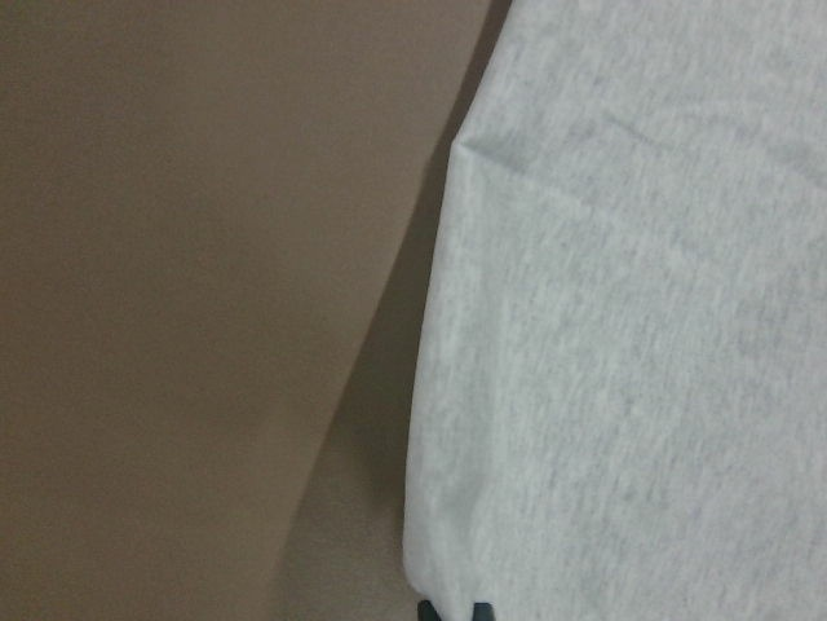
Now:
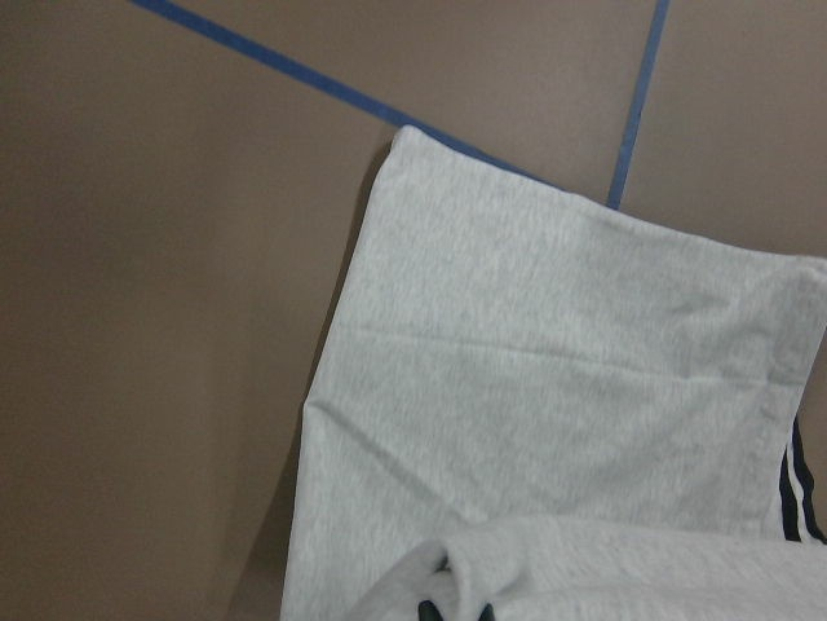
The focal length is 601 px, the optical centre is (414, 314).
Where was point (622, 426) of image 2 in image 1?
out of view
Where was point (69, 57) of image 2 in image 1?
out of view
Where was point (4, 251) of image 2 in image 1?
out of view
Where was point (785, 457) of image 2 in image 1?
out of view
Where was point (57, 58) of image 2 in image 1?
out of view
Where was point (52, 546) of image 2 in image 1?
out of view
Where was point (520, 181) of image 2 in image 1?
out of view
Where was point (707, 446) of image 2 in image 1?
out of view
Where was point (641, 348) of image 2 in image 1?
out of view
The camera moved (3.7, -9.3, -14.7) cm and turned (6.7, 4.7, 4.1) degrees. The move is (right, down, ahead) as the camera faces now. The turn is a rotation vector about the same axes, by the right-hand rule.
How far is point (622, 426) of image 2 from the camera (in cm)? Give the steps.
In image 1: out of view, so can't triangulate
Depth by eye ≈ 38.6 cm
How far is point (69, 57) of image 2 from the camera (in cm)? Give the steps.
In image 1: out of view, so can't triangulate
Depth by eye ≈ 32.0 cm
